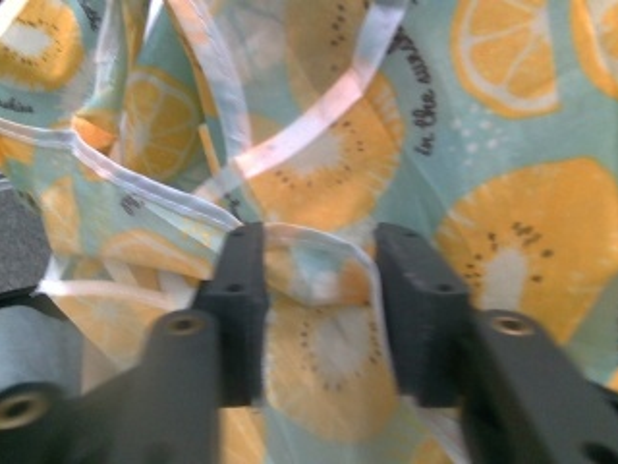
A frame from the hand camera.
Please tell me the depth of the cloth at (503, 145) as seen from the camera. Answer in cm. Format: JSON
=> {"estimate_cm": 12}
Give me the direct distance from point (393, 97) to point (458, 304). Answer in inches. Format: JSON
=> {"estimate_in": 3}
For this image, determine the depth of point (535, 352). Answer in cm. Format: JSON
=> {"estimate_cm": 7}
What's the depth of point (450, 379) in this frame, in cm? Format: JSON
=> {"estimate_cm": 8}
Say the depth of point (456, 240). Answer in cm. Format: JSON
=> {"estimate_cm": 11}
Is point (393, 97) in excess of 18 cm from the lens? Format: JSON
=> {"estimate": false}
